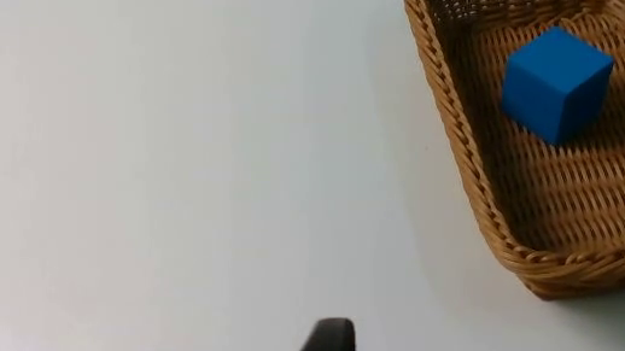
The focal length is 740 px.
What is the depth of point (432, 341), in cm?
43.4
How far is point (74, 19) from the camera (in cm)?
64.8
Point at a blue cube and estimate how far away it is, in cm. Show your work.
Position in the image: (556, 81)
Opposite edges: (529, 129), (578, 40)
Size in pixels = sqrt((578 - 529)**2 + (129 - 40)**2) = 102 px
Real size ~ 6.9 cm
Distance from the camera = focal length * real size / size in pixels = 740 * 6.9 / 102 = 50.1 cm
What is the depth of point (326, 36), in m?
0.622
